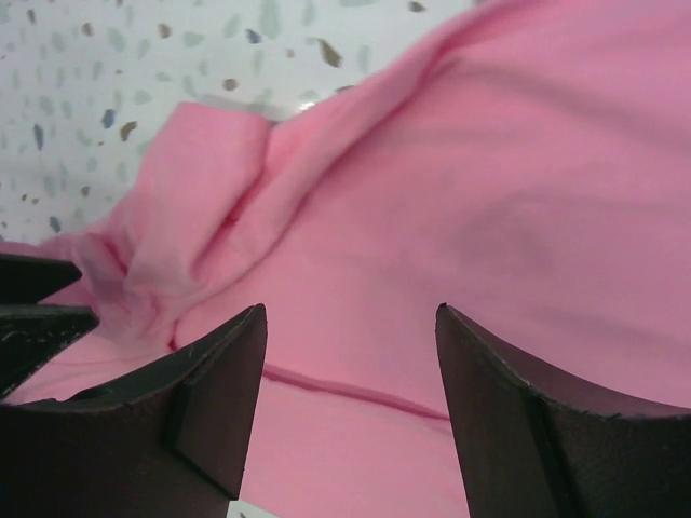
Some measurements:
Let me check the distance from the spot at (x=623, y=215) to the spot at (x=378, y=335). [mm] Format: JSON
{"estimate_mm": 137}
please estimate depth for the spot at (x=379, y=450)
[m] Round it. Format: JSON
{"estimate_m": 0.26}
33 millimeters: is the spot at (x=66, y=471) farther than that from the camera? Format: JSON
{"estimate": true}
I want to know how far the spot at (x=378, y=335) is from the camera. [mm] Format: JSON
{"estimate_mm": 247}
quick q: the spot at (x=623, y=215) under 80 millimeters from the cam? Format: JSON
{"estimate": false}
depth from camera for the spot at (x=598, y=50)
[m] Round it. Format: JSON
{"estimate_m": 0.18}
